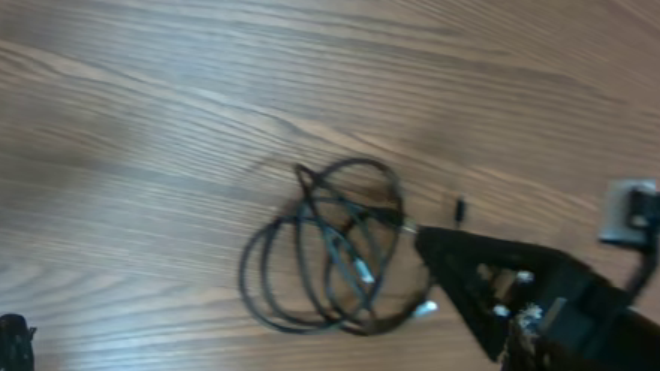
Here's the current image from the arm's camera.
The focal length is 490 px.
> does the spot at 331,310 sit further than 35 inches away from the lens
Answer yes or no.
no
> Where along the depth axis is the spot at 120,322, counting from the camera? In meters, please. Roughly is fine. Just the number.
0.39
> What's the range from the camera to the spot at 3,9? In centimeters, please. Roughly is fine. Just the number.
31
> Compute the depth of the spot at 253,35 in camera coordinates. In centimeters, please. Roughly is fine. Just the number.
39
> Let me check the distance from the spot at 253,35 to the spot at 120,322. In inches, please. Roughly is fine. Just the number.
10
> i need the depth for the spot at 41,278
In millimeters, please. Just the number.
357
